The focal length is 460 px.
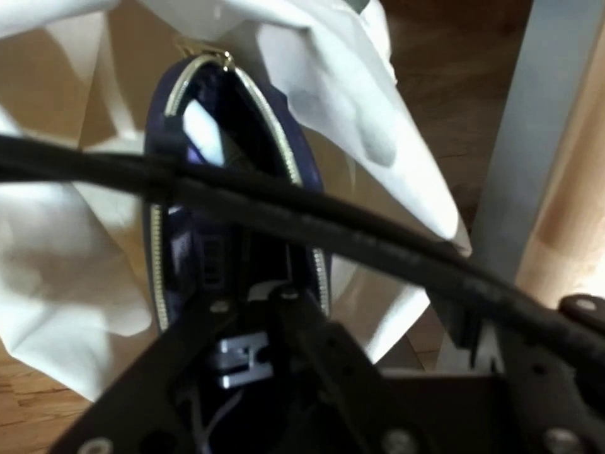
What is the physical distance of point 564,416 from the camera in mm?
75

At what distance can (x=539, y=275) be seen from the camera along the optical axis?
0.174m

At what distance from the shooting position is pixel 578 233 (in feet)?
0.527

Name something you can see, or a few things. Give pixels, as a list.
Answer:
- small navy zip pouch (236, 246)
- white bag (21, 265)

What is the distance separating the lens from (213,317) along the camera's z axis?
0.371ft

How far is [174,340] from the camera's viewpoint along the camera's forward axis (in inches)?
4.09

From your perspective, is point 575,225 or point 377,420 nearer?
point 377,420

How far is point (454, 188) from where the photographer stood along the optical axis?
1043 mm

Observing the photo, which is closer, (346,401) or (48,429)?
(346,401)

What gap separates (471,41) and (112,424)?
97.6cm

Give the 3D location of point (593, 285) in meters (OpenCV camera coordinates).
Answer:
(0.102, 0.021, 0.166)

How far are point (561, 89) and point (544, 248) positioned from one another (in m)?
0.058

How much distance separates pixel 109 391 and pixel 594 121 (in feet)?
0.517

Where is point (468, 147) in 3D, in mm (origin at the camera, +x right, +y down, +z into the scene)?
(354, -171, 1001)

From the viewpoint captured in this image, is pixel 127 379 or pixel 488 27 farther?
pixel 488 27

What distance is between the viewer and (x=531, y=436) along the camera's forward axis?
72 mm

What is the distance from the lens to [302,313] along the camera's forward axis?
0.379 feet

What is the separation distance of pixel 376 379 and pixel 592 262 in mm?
116
